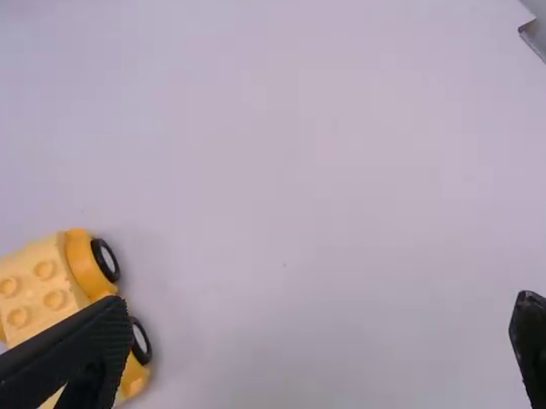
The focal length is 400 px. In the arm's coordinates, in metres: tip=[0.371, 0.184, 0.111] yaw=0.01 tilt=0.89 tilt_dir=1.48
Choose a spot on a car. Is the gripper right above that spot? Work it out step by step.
Car: pixel (42, 293)
Spot straight below the gripper: (290, 338)
Error right in the picture ~ -0.123 m
Error up in the picture ~ 0.019 m
Picture right, in the arm's axes = (cos(yaw), sin(yaw)) = (cos(0.01), sin(0.01)) = (1.000, 0.010)
Picture up, in the arm's axes = (-sin(yaw), cos(yaw)) = (-0.010, 1.000)
Move = error right * picture right + error up * picture up = -0.123 * (1.000, 0.010) + 0.019 * (-0.010, 1.000) = (-0.123, 0.018) m
Target = tip + move = (0.371, 0.184) + (-0.123, 0.018) = (0.248, 0.202) m
Length of the move = sqrt((-0.123)**2 + 0.018**2) = 0.124 m
Lined up (within 0.02 m)? 0.124 >= 0.02, so no
